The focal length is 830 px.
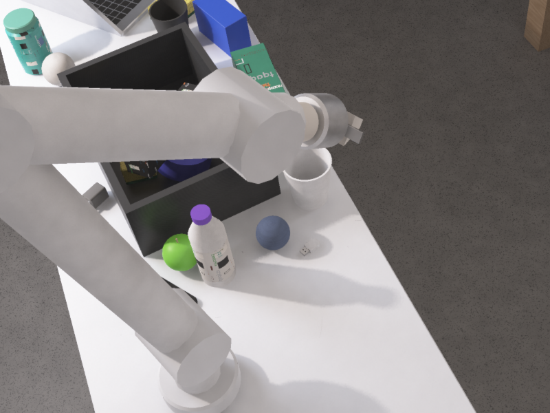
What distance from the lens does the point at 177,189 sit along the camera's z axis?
1315 mm

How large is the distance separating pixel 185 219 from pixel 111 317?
0.199 metres

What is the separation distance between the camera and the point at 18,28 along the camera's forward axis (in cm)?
161.2

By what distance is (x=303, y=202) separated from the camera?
1.391 meters

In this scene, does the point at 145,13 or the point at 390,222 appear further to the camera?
the point at 390,222

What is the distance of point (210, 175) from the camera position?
52.21 inches

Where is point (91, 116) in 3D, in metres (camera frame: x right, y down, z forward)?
(-0.165, -0.081, 0.745)

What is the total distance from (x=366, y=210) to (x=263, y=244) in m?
1.060

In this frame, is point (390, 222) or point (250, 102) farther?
point (390, 222)

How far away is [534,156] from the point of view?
241.1 centimetres

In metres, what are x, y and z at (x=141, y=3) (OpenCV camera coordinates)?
(-0.290, -0.443, 1.801)

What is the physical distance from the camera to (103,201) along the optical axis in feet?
4.833

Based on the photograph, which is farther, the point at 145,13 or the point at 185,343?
the point at 145,13

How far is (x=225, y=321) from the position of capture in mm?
1295

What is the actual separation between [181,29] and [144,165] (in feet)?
1.133

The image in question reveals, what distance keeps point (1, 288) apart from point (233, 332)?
4.190 ft

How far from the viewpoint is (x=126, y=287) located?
92.0 cm
